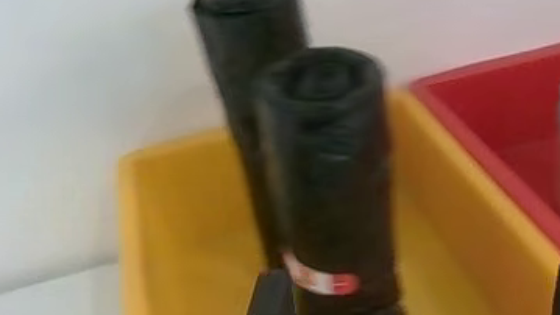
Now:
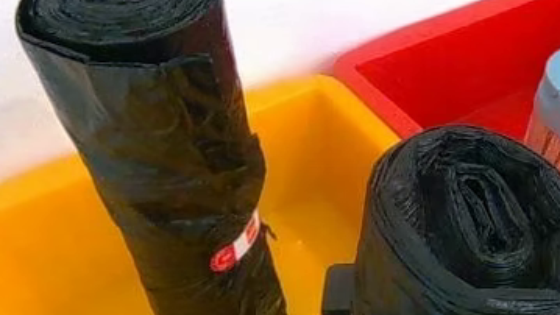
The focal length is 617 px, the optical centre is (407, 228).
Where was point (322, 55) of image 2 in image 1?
[406, 77]
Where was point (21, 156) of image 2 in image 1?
[196, 121]
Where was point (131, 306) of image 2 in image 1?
[251, 240]
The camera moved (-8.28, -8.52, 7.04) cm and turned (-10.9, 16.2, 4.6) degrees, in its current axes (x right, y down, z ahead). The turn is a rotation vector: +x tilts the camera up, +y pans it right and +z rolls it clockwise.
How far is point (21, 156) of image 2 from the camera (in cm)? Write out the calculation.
Match in image 1: (196, 121)
Lens distortion: small
Corrected for the turn = (196, 121) rotated by (10.9, -16.2, -4.6) degrees = (-62, -6)
Shift in y = -6 − 156 = -162 px
Pixels from centre = -6 − 228 = -234 px
Depth = (focal length × move down − pixels from centre × move ahead) / shift = (617 × (-8.52) − (-234) × 7.04) / (-162) = (-5256.84 − (-1647.36)) / (-162) = -3609.48 / (-162) = 22.3 cm
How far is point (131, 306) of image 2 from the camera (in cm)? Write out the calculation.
Match in image 1: (251, 240)
Lens distortion: small
Corrected for the turn = (251, 240) rotated by (10.9, -16.2, -4.6) degrees = (38, 137)
Shift in y = 137 − 306 = -169 px
Pixels from centre = 137 − 228 = -91 px
Depth = (focal length × move down − pixels from centre × move ahead) / shift = (617 × (-8.52) − (-91) × 7.04) / (-169) = (-5256.84 − (-640.64)) / (-169) = -4616.2 / (-169) = 27.3 cm
